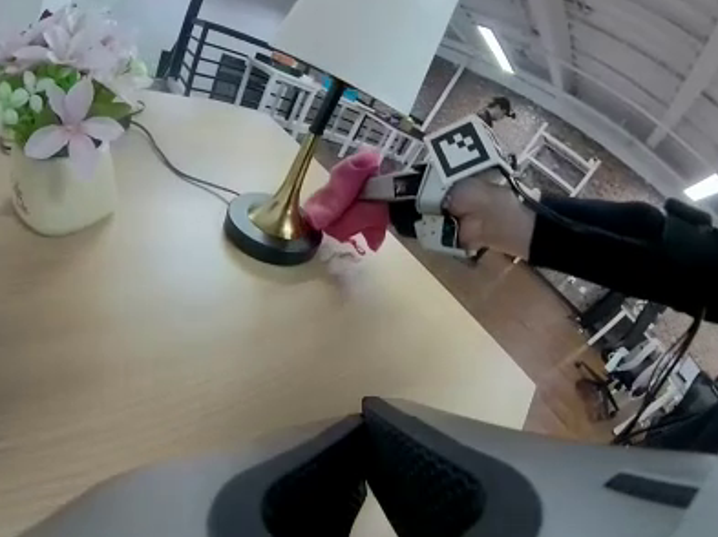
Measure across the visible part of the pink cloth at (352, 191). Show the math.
Real span ≈ 13.1 cm
Opposite edges: (339, 240), (364, 150)
Apparent span = √((364 − 339)² + (240 − 150)²) = 93 px
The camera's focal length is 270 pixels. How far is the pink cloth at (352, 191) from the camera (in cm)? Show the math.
Depth = focal length × real span ÷ apparent span = 270 × 13.1 ÷ 93 = 38.0 cm
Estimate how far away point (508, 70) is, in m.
3.233
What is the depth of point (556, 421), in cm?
162.3
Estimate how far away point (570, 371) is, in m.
2.299
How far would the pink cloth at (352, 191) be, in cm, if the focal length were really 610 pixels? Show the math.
Depth = focal length × real span ÷ apparent span = 610 × 13.1 ÷ 93 = 85.9 cm
